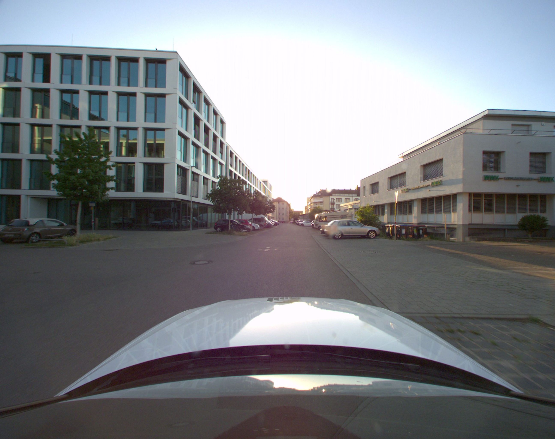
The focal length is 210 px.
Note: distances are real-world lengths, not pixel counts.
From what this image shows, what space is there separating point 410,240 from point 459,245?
101 inches

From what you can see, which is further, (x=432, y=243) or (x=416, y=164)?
(x=416, y=164)

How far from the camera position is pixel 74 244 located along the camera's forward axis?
1199 cm

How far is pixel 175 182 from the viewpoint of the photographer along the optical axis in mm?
21120

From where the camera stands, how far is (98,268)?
260 inches

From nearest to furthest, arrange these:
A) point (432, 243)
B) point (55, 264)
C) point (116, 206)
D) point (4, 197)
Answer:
point (55, 264) < point (432, 243) < point (4, 197) < point (116, 206)

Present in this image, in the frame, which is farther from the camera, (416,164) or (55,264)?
(416,164)

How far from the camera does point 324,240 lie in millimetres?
14025

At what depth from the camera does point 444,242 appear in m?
12.6

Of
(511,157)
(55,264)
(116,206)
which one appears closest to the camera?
(55,264)

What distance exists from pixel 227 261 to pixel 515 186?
23700 mm

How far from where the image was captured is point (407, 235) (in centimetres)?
1431

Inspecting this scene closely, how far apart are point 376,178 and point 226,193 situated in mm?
23132

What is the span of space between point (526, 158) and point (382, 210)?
15.5m

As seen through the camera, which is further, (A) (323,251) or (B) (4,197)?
(B) (4,197)

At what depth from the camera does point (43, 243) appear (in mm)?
12138

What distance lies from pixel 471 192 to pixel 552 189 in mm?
6161

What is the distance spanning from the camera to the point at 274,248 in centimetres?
1074

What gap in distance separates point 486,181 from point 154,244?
25548 millimetres

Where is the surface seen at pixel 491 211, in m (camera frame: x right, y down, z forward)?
(18.19, -0.60, 18.00)

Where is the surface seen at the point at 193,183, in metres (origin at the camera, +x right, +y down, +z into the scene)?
(-10.42, -4.06, 24.60)

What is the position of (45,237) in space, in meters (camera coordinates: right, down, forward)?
(-15.16, 1.20, 13.36)

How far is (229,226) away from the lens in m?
21.1
